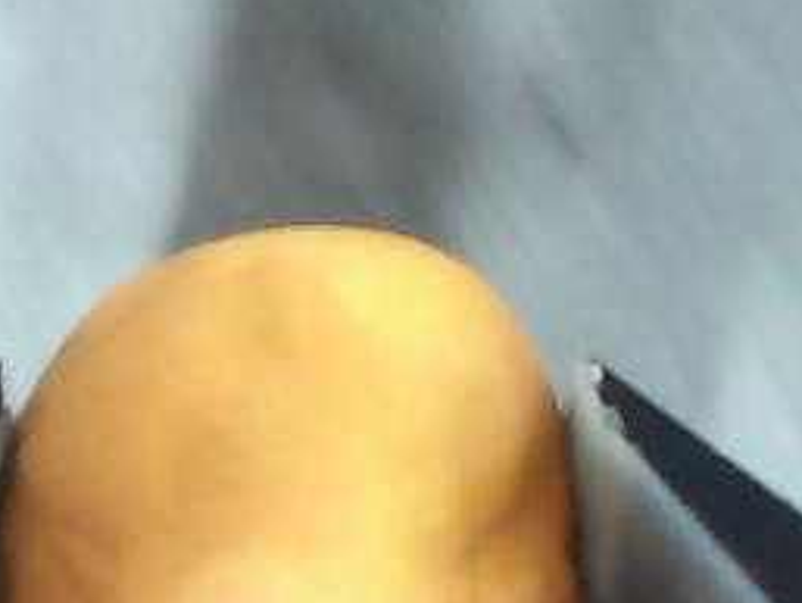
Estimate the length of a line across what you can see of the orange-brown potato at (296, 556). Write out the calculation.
Actual span ~ 4.6 cm
Opposite edges: (1, 556), (572, 556)
Span in pixels = 572 - 1 = 571 px
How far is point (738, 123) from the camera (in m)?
0.157
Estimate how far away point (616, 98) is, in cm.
15.9
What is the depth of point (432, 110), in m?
0.161
